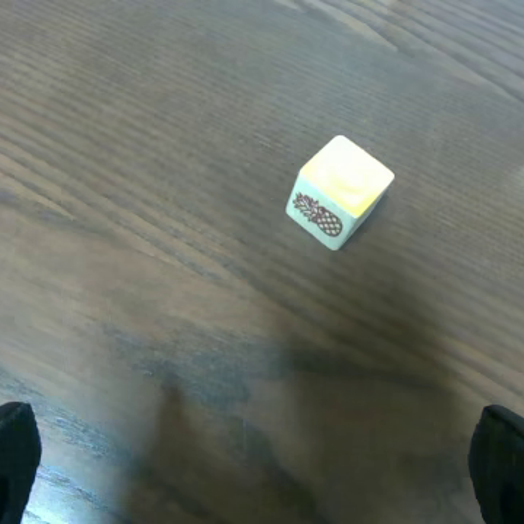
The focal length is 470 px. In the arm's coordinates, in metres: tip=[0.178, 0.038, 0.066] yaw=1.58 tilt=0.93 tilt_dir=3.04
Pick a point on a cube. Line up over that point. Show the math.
Cube: pixel (342, 182)
Going straight down, the gripper lands at: (216, 459)
Error right in the picture ≈ 0.043 m
Error up in the picture ≈ 0.098 m
Picture right, in the arm's axes = (cos(yaw), sin(yaw)) = (cos(1.58), sin(1.58)) = (-0.009, 1.000)
Picture up, in the arm's axes = (-sin(yaw), cos(yaw)) = (-1.000, -0.009)
Move = error right · picture right + error up · picture up = 0.043 · (-0.009, 1.000) + 0.098 · (-1.000, -0.009) = (-0.098, 0.042) m
New position = tip + move = (0.178, 0.038) + (-0.098, 0.042) = (0.080, 0.080) m
Length of the move = √((-0.098)² + 0.042²) = 0.107 m
Already lined up (within 0.02 m)? 0.107 ≥ 0.02, so no
